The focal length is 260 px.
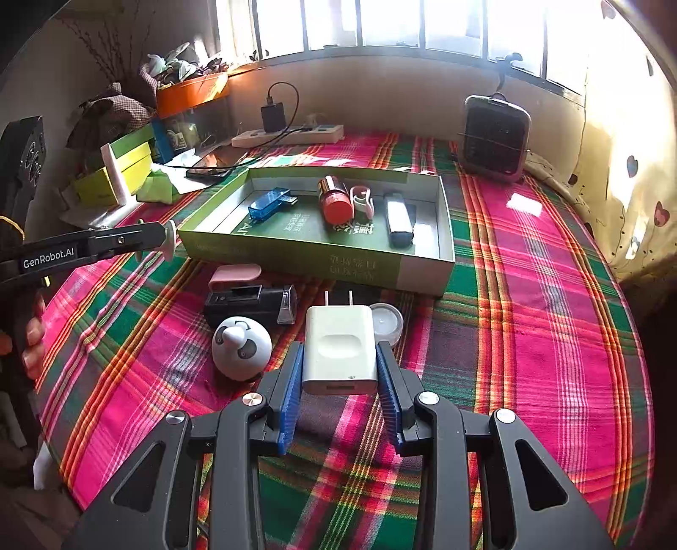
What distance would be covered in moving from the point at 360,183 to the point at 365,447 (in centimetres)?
26.7

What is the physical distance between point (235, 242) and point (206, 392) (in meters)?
0.120

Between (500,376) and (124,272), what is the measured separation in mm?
388

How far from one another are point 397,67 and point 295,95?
0.875 feet

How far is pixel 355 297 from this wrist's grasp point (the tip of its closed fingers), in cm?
7.0

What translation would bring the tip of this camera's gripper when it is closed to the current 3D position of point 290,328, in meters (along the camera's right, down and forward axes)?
(-0.033, -0.006, 0.049)

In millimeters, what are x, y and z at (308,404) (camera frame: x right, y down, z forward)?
(-16, 70, 140)

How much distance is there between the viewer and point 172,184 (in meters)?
0.313

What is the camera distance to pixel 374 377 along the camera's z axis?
0.102m

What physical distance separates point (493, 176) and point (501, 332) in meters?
0.306

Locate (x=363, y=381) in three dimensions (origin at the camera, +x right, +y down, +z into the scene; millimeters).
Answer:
(11, 40, 102)

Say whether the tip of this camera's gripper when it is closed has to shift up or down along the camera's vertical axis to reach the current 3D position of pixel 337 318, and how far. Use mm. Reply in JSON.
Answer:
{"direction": "up", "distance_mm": 20}

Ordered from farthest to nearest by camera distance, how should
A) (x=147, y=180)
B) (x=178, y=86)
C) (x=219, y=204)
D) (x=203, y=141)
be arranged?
(x=203, y=141), (x=178, y=86), (x=147, y=180), (x=219, y=204)

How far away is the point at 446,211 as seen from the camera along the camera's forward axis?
211 millimetres

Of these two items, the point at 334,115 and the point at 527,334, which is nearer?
the point at 527,334

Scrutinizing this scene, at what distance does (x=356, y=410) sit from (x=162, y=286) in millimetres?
213

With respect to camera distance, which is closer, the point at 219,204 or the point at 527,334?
the point at 527,334

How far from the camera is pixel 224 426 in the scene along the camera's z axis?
6.4 cm

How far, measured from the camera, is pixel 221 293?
0.179 metres

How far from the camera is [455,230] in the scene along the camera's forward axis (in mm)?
247

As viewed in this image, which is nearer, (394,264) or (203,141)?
(394,264)

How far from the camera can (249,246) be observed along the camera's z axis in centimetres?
20.1

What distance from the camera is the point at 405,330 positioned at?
6.74 inches

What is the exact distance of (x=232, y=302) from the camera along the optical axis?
16.9cm

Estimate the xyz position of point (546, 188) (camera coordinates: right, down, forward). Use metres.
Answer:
(0.390, -0.177, 0.341)

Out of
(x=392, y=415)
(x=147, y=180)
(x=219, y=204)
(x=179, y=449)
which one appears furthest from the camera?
(x=147, y=180)

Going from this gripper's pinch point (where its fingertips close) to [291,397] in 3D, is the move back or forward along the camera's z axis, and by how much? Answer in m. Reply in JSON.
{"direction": "back", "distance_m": 0.044}
